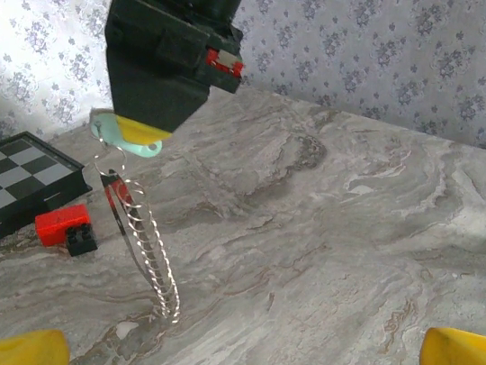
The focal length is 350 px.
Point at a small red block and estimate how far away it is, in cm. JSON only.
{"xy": [51, 224], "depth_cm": 42.6}
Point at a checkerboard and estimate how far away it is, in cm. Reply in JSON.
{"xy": [2, 180], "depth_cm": 48.0}
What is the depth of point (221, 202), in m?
0.49
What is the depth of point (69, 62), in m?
0.64
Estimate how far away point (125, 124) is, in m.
0.21
